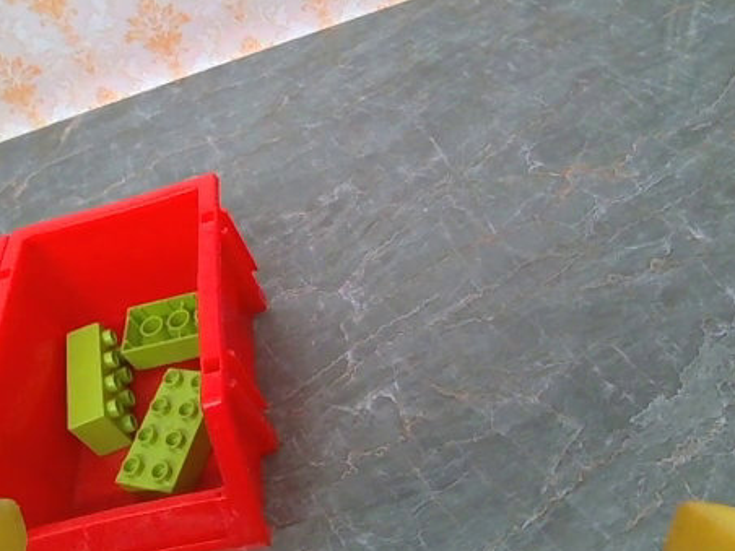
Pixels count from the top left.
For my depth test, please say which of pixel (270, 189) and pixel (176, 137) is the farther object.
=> pixel (176, 137)
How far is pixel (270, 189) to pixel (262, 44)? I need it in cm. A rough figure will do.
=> 21 cm
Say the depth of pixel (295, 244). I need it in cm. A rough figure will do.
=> 40 cm
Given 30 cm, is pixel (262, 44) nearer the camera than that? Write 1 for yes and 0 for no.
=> 0
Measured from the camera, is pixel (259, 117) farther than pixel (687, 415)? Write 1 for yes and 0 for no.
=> 1
